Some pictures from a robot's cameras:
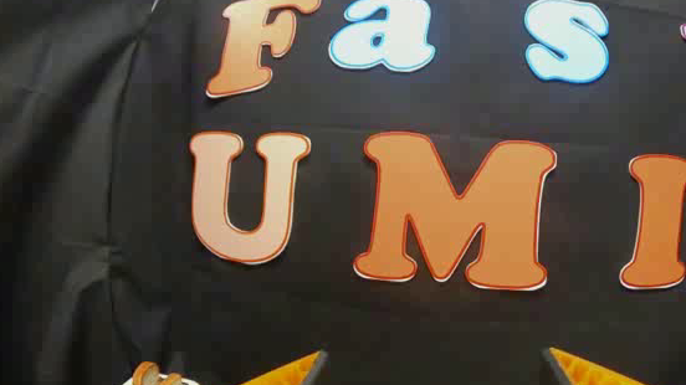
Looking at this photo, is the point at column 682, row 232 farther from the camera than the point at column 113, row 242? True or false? False.
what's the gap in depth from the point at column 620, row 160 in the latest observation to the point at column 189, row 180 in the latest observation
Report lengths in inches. Estimated 10.9 inches.
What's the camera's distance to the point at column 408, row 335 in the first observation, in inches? The depth is 29.5 inches.
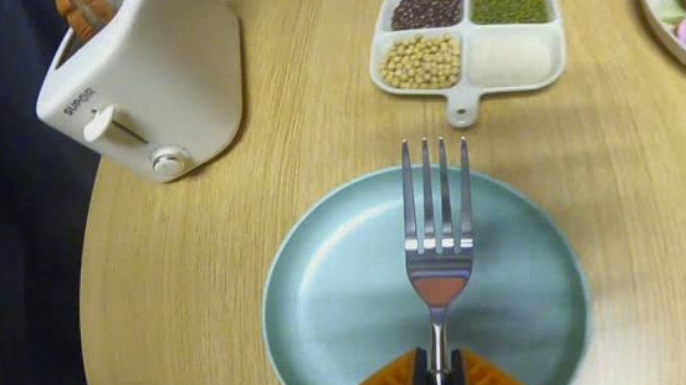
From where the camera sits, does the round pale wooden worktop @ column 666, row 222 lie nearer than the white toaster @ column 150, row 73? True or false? True.
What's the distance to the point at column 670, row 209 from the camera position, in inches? 8.3 inches.
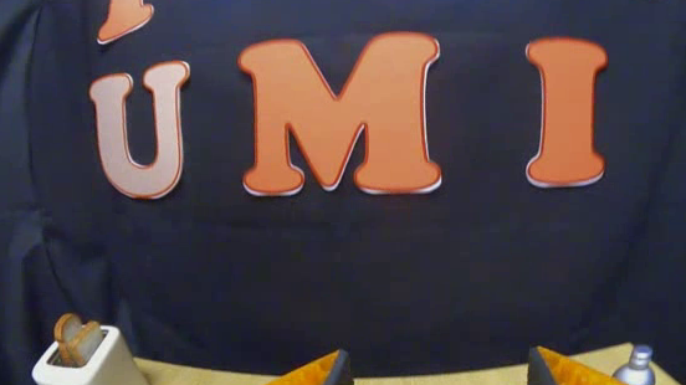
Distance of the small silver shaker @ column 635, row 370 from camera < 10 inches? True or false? False.
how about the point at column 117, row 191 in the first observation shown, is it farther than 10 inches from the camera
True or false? True.
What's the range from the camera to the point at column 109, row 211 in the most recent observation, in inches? Looks like 34.4 inches.
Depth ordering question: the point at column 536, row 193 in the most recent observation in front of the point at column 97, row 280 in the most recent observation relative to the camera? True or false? True.
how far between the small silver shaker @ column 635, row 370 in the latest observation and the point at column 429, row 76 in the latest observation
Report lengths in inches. Best guess: 24.3 inches.
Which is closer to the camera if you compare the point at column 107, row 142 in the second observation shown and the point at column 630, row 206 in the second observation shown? The point at column 630, row 206 in the second observation shown is nearer the lens.
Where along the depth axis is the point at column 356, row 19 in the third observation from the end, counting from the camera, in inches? It's about 32.7 inches away.
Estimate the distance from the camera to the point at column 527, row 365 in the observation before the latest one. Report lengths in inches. Roughly 8.3 inches.
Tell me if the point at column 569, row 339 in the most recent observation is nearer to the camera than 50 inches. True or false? True.
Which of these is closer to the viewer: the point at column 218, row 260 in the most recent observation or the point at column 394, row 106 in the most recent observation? The point at column 394, row 106 in the most recent observation is nearer the lens.
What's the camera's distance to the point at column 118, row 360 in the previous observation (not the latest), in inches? About 14.2 inches.
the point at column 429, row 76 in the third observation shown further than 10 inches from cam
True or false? True.
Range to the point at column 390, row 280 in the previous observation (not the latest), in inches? Approximately 10.5 inches.
